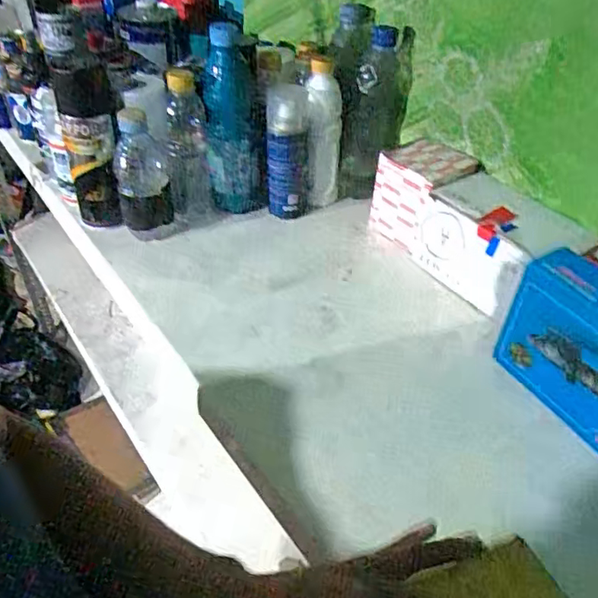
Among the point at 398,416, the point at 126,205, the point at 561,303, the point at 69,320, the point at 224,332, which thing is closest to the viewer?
the point at 561,303

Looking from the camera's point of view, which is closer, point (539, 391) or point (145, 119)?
point (539, 391)

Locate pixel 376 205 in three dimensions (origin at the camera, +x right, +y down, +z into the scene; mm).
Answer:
(99, -119, 716)

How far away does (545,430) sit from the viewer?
0.50m

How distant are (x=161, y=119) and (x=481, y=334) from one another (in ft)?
1.42

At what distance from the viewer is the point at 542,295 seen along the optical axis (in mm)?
482

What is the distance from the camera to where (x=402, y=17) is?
719 mm

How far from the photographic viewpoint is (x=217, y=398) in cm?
53.3

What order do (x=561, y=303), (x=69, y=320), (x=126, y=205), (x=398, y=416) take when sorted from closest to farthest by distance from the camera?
(x=561, y=303), (x=398, y=416), (x=126, y=205), (x=69, y=320)

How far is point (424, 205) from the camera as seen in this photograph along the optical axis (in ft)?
2.13

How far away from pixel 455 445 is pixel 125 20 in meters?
0.79

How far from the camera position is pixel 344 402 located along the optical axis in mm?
541

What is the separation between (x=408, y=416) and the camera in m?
0.53

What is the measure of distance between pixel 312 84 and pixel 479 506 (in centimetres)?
50.0

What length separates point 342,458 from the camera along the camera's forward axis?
19.78 inches

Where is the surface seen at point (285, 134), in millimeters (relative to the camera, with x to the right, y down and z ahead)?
(-16, -200, 686)

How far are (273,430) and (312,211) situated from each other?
1.154 ft

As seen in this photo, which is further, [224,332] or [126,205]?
[126,205]

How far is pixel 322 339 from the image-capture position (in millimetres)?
605

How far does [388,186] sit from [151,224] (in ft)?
0.96

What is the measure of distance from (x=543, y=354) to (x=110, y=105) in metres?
0.52

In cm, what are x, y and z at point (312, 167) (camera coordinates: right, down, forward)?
(1.7, -16.8, 72.1)

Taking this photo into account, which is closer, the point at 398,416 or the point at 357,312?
the point at 398,416
